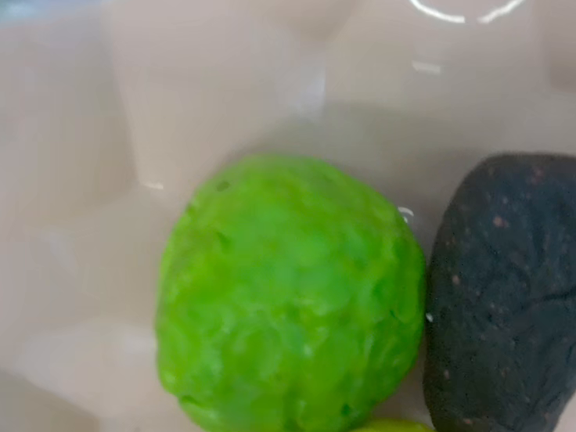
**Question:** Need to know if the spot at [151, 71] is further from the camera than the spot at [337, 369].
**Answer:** Yep

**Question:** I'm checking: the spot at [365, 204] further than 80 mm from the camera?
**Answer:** Yep

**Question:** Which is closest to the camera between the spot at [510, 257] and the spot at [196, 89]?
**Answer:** The spot at [510, 257]

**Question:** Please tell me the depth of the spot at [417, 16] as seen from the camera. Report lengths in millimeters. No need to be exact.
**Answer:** 141 mm

